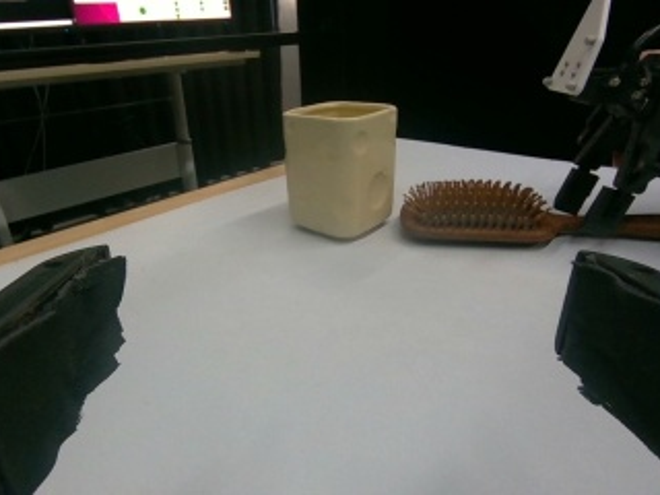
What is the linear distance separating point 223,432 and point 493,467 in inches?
4.87

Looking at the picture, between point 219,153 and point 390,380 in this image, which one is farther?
point 219,153

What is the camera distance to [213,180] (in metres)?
2.559

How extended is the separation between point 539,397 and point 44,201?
1.766 metres

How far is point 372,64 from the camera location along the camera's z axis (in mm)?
1563

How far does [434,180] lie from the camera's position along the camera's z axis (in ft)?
1.854

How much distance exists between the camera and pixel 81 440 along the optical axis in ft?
0.680

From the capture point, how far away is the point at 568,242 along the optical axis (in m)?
0.401

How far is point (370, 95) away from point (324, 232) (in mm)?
1314

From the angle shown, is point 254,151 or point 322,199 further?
point 254,151

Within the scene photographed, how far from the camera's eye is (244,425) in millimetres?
218

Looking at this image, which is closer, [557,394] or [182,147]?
[557,394]

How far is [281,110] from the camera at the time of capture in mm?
2720

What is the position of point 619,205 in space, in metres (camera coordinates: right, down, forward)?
(0.231, -0.034, 0.376)

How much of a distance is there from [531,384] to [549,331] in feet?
0.180

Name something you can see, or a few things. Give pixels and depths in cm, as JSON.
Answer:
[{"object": "hairbrush", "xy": [479, 207], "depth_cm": 38.9}, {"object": "cup", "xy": [343, 170], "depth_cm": 37.4}]

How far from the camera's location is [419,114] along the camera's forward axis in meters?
1.520

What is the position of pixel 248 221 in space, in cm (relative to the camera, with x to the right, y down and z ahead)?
(-8.5, -2.7, 45.8)
